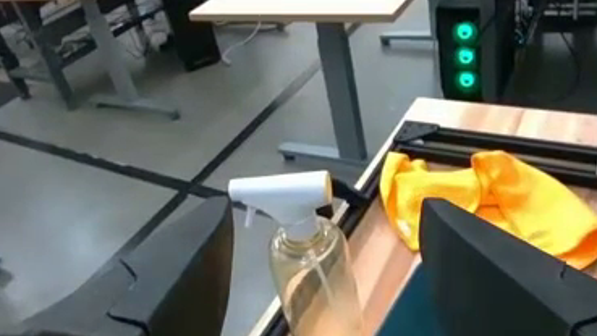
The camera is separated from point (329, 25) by 1.86 metres.
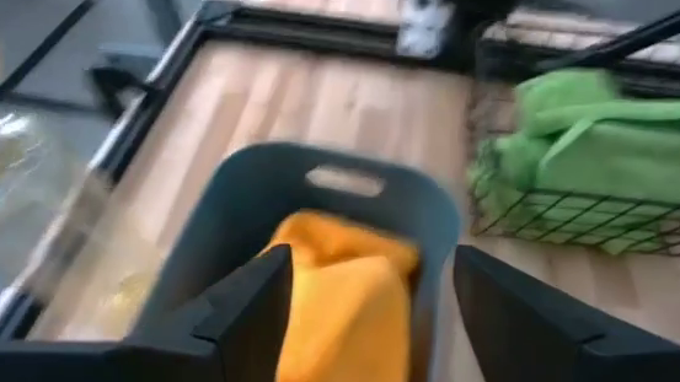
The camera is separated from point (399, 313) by 0.29 metres.
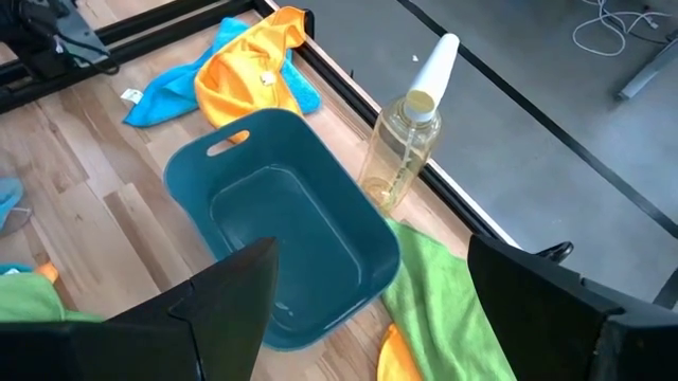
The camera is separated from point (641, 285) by 1.50 metres.
